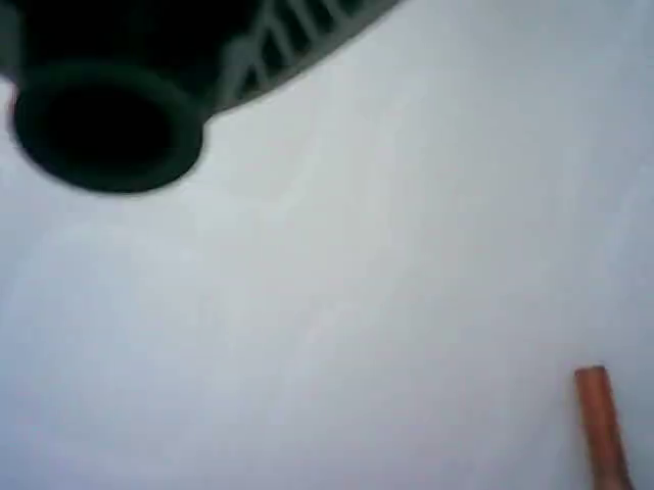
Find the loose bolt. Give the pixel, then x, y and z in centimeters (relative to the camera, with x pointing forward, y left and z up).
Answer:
(600, 425), at (26.5, -15.0, -10.3)

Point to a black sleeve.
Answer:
(105, 128)

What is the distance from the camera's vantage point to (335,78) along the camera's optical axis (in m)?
0.259

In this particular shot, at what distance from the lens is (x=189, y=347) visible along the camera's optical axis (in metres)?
0.270

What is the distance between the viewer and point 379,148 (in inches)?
10.36

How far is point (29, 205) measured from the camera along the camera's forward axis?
0.260 metres

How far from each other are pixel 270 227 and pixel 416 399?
0.135m

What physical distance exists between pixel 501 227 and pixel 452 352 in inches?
3.14

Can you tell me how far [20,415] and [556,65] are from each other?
14.60 inches

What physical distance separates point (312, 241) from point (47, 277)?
0.152 metres

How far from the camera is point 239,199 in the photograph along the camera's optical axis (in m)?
0.264

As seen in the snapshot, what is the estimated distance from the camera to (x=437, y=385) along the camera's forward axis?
27.7cm

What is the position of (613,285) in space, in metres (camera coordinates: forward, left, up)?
(0.275, -0.164, -0.024)

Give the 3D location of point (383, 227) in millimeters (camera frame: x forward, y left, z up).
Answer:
(267, -26, 11)

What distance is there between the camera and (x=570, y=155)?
0.267 m

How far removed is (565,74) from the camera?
0.262 metres
